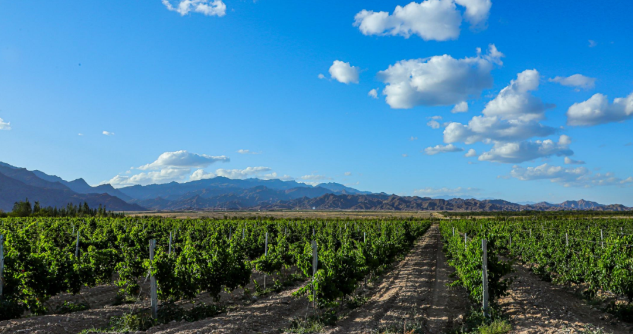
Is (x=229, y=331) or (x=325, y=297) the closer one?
(x=229, y=331)

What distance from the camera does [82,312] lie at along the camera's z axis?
9.75 m

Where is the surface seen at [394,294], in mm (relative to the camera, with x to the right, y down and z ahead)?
(2917, 4789, 12805)

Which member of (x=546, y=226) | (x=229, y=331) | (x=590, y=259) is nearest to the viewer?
(x=229, y=331)

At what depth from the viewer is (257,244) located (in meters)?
21.5

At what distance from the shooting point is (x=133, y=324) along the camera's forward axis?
862 centimetres

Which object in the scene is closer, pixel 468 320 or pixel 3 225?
pixel 468 320

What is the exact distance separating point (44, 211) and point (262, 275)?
69.1 meters

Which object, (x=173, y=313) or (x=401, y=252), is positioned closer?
(x=173, y=313)

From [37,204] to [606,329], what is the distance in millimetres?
90091

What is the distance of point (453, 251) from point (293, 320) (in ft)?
42.3

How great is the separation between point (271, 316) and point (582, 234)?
29236mm

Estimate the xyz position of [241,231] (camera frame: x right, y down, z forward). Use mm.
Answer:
(-6618, 5736, 30188)

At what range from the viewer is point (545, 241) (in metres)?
18.7

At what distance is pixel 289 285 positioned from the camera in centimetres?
1534

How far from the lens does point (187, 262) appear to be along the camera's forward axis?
1146 cm

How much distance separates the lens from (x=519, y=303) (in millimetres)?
11469

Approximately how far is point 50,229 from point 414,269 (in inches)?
995

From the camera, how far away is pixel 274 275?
1805 cm

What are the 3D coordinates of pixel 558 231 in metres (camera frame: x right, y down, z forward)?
(25.17, 6.67, 35.41)

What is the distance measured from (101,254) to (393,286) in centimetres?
1172

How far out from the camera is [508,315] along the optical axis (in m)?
10.1

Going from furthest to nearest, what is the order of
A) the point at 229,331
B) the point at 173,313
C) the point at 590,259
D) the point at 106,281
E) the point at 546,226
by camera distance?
1. the point at 546,226
2. the point at 106,281
3. the point at 590,259
4. the point at 173,313
5. the point at 229,331
